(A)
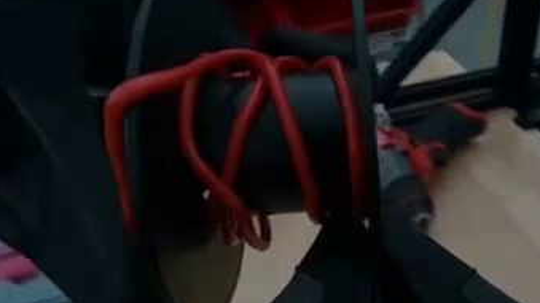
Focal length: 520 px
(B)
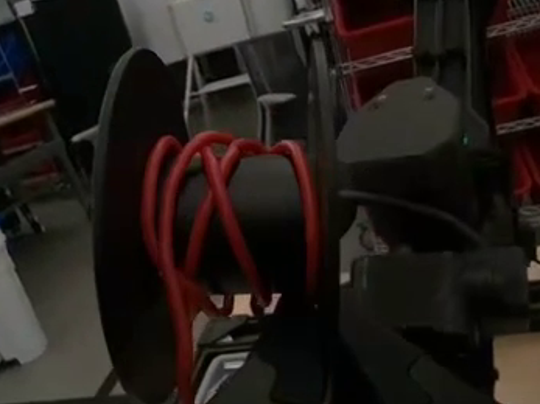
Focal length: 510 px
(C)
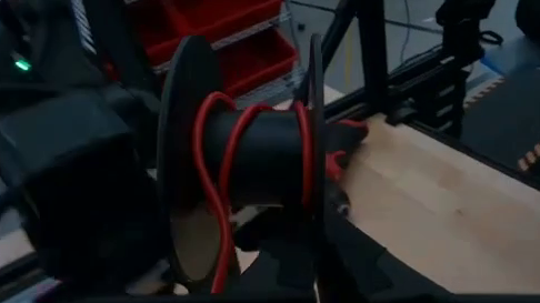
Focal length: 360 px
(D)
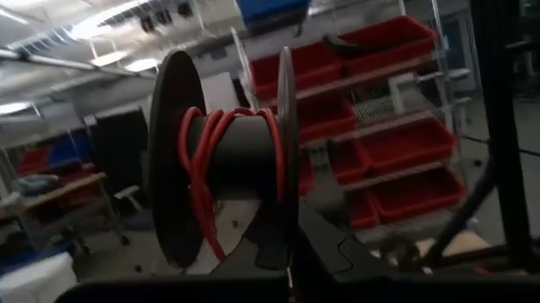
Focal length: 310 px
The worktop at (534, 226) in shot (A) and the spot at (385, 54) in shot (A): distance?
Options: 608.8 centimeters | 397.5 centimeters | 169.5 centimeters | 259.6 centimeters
169.5 centimeters
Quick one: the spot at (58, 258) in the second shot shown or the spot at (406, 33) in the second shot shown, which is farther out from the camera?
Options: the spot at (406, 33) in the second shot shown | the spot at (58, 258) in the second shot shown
the spot at (58, 258) in the second shot shown
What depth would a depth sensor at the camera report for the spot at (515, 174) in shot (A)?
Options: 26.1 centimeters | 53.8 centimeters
53.8 centimeters
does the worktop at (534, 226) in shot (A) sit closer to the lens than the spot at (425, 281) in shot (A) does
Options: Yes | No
No
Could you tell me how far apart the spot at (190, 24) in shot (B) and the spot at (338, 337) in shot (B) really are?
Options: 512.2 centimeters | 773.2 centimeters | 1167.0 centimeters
512.2 centimeters
